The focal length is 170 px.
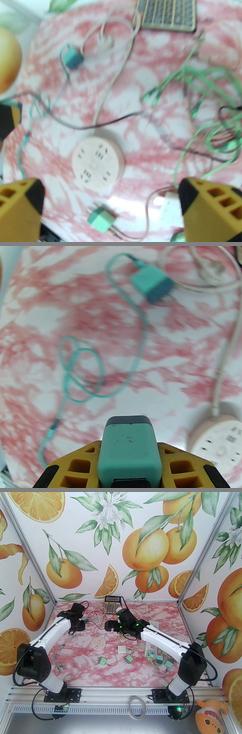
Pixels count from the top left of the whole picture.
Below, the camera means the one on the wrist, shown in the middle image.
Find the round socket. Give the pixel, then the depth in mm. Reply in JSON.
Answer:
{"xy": [222, 440], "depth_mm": 176}

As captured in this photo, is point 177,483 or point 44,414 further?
point 44,414

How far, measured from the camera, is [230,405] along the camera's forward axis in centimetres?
20.0

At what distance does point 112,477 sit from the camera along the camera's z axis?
0.06 meters

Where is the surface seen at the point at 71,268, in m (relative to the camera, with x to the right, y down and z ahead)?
(-0.084, -0.161, 0.227)

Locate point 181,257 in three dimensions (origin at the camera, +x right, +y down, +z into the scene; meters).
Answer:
(0.092, -0.171, 0.200)

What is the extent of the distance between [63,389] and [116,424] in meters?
0.17

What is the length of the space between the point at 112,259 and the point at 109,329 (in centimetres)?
11.6

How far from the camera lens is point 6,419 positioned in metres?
0.26

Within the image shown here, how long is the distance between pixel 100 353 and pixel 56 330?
80 millimetres

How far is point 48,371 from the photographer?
0.786 ft

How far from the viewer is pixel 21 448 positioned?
26.2 centimetres

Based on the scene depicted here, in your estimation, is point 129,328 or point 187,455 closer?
point 187,455

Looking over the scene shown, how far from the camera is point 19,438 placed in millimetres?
261

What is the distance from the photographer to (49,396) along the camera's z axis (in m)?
0.24

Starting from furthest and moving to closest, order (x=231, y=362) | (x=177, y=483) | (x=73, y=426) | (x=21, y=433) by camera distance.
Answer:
(x=21, y=433) > (x=73, y=426) > (x=231, y=362) > (x=177, y=483)

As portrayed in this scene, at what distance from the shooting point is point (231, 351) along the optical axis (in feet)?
0.65

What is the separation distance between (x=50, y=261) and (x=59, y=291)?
0.08 metres
